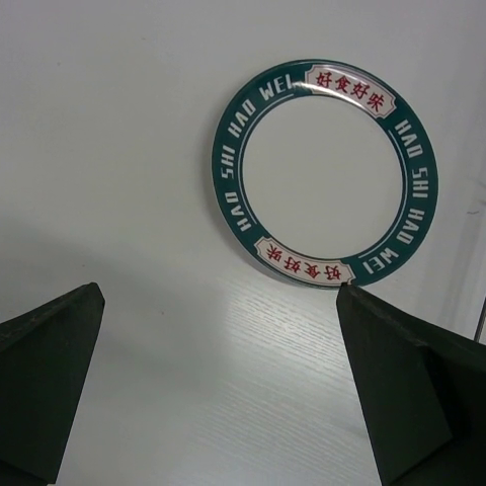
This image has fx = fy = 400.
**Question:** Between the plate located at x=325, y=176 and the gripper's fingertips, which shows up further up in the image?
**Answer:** The plate located at x=325, y=176

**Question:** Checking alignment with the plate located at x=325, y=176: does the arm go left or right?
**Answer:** right

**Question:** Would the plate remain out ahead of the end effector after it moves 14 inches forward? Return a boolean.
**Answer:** False

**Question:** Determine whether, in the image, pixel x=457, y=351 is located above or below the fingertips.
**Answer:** Below

